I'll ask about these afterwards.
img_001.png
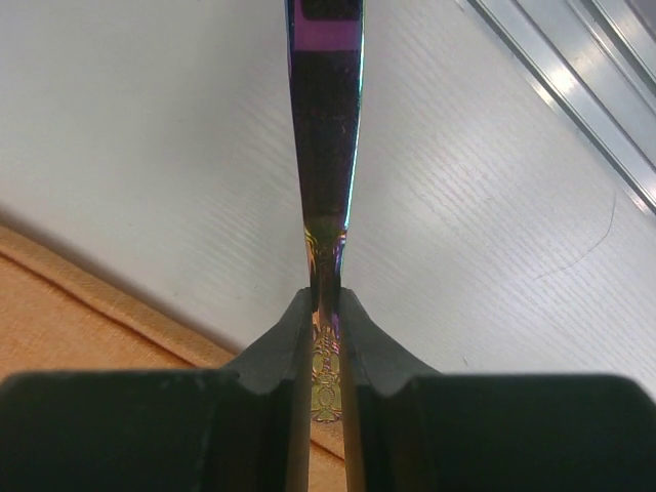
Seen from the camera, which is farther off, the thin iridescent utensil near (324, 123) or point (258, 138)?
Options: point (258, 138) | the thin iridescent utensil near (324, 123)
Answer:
point (258, 138)
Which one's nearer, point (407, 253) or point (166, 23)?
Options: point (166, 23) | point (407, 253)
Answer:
point (166, 23)
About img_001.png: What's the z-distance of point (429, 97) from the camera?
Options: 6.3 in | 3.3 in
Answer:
6.3 in
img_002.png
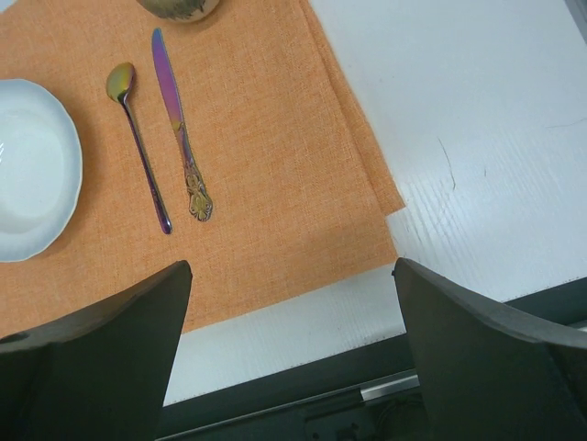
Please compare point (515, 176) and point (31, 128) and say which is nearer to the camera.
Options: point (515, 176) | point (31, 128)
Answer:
point (515, 176)
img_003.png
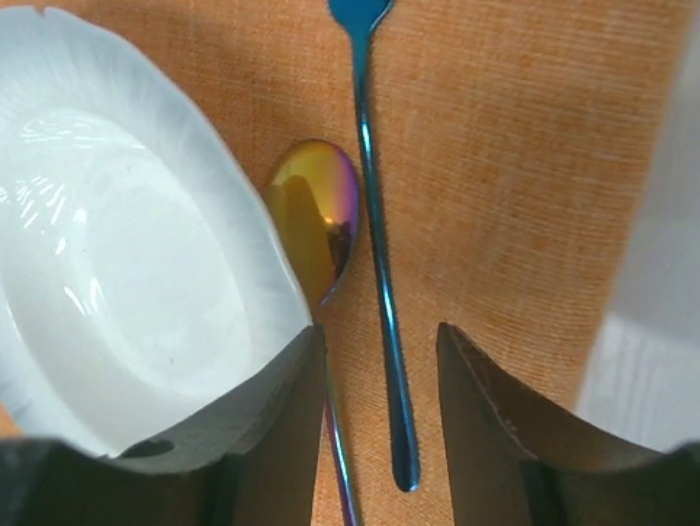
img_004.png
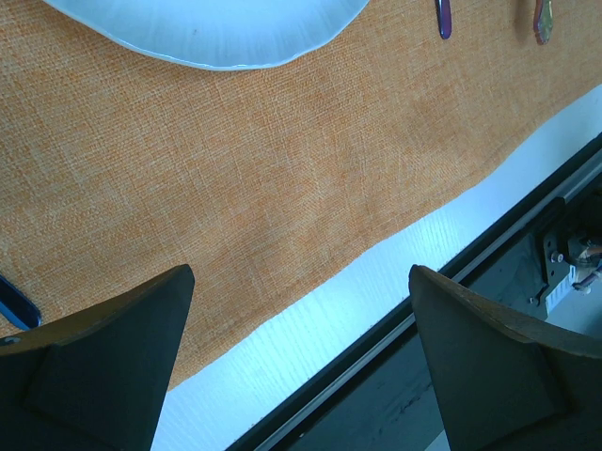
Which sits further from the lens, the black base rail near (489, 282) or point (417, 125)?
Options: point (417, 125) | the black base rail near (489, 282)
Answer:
the black base rail near (489, 282)
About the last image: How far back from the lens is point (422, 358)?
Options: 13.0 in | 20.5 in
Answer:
13.0 in
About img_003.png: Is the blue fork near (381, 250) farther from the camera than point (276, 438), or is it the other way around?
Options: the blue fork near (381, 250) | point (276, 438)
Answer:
the blue fork near (381, 250)
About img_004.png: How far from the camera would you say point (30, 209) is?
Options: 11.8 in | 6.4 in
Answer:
6.4 in
